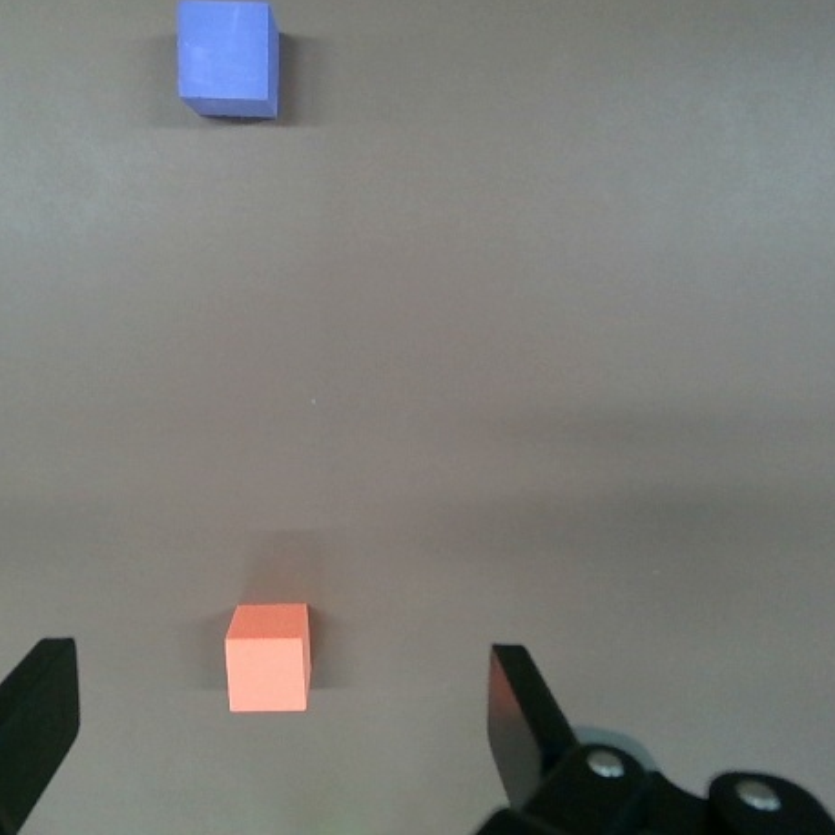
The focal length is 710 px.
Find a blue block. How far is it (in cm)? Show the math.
Position in the image: (228, 41)
Edges: (179, 59), (278, 59)
Apparent size = 278 - 179 = 99 px
True size: about 6.5 cm
Depth = focal length * true size / apparent size = 710 * 6.5 / 99 = 46.6 cm
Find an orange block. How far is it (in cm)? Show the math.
Position in the image: (268, 639)
Edges: (268, 606), (268, 710)
Apparent size = 710 - 606 = 104 px
True size: about 8.1 cm
Depth = focal length * true size / apparent size = 710 * 8.1 / 104 = 55.3 cm
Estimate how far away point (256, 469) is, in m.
0.580
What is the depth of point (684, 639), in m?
0.603
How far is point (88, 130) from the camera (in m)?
0.530
